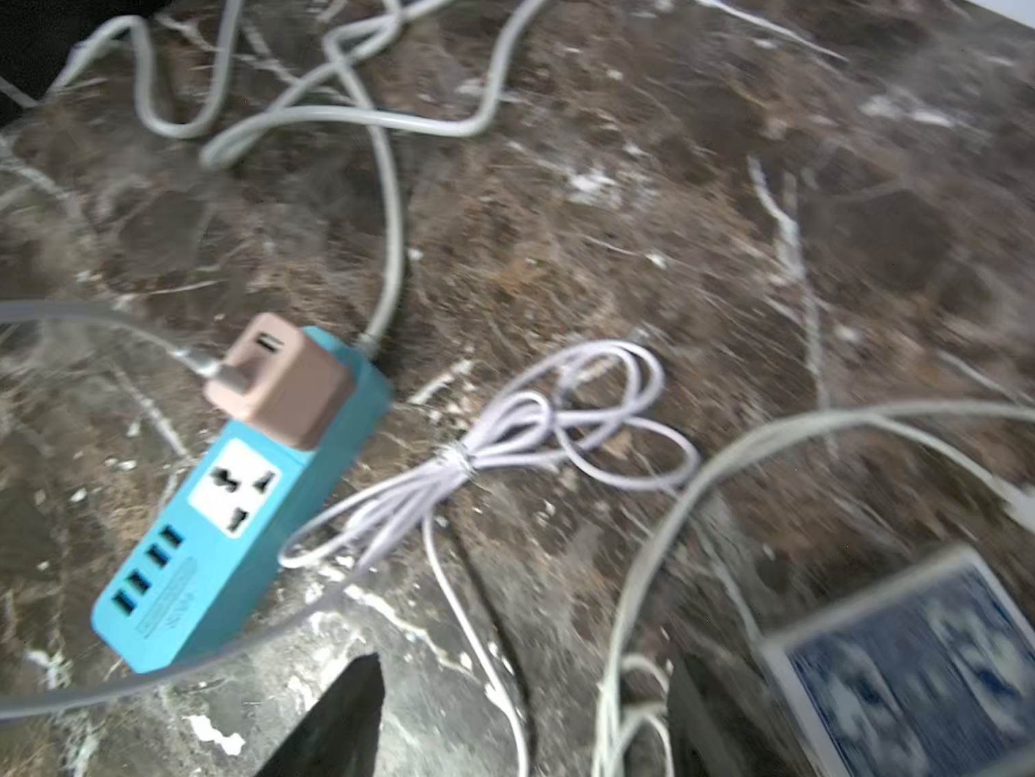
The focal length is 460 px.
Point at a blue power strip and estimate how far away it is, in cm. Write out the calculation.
Location: (181, 597)
Endpoints: (193, 471), (285, 539)
Size in the image = √((285 - 193)² + (539 - 471)²) = 114 px
Physical size ≈ 5.3 cm
Depth = focal length × physical size / size in the image = 460 × 5.3 / 114 = 21.4 cm
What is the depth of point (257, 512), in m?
0.208
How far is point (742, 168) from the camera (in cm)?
26.6
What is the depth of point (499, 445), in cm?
21.9
